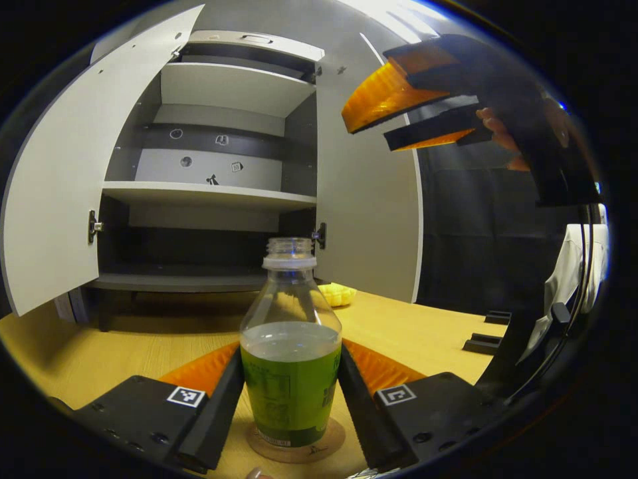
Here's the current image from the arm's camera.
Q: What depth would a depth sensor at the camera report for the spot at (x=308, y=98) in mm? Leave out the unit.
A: 574
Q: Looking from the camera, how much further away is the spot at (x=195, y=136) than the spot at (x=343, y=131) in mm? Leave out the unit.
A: 138
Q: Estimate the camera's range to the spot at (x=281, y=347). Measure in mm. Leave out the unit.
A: 94
